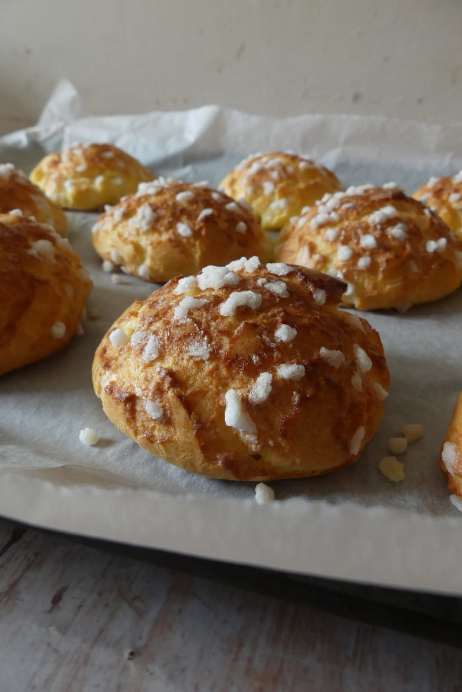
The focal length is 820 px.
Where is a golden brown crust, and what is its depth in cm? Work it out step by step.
Location: (235, 364)
Edge pixels: (93, 368), (387, 383)
Apparent span = sqrt((387 - 93)**2 + (383 - 368)**2) = 294 px
Actual span ~ 5.4 cm
Depth = focal length * actual span / apparent span = 820 * 5.4 / 294 = 15.1 cm
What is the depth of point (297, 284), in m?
0.16
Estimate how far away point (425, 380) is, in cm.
17.7
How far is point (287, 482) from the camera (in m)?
0.15
